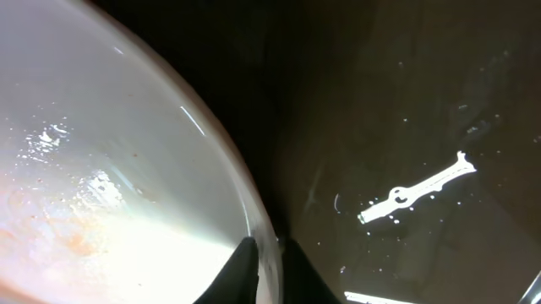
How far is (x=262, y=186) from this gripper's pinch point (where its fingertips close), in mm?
24

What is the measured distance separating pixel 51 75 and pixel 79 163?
30mm

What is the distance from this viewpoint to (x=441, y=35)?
0.063m

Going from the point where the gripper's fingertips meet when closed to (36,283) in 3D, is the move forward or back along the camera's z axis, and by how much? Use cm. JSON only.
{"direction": "forward", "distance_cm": 3.5}

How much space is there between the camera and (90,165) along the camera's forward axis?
3.70 inches

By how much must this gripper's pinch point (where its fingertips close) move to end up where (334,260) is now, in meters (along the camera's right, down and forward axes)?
(0.025, 0.006, 0.008)

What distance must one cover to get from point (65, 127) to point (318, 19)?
3.33 inches

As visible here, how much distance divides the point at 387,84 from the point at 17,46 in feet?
0.343

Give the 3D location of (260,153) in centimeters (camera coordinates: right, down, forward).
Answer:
(-0.2, 0.1, 8.4)

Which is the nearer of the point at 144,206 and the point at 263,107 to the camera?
the point at 263,107

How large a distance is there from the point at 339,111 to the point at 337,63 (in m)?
0.013

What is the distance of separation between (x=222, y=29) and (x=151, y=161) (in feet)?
0.158

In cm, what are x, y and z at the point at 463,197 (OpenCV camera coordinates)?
(5.9, 1.4, 8.3)

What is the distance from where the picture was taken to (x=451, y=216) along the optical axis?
8.7 cm

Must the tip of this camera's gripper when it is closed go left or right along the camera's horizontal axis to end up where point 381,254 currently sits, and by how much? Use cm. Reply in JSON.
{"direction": "right", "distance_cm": 4.1}

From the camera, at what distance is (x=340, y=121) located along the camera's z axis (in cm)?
7.6

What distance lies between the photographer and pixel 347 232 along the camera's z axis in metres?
0.095

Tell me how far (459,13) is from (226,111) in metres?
0.061

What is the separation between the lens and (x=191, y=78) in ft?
0.243

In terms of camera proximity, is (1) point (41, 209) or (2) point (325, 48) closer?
(2) point (325, 48)

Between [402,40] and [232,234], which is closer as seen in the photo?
[402,40]

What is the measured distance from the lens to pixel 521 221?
0.084 m

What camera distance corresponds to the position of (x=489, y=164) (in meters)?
0.076

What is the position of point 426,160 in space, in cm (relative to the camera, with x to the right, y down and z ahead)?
(4.6, 0.3, 7.8)

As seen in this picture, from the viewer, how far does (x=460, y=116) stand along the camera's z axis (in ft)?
0.234
